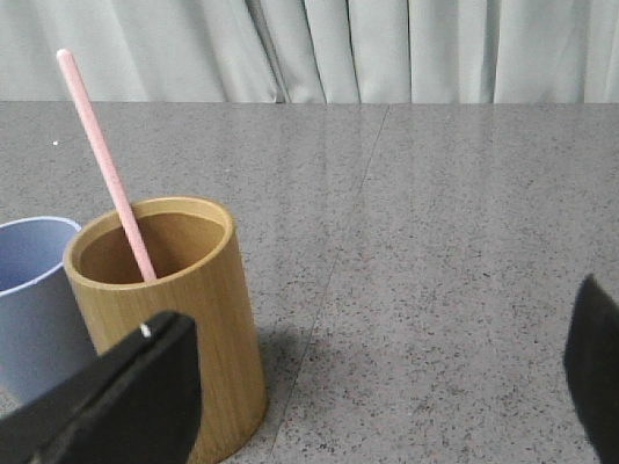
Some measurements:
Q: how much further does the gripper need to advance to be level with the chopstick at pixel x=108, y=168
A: Roughly 19.4 centimeters
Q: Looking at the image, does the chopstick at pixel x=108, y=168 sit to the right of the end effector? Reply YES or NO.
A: NO
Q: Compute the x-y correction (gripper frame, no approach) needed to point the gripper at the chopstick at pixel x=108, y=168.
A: 14.3 centimeters left, 2.6 centimeters down
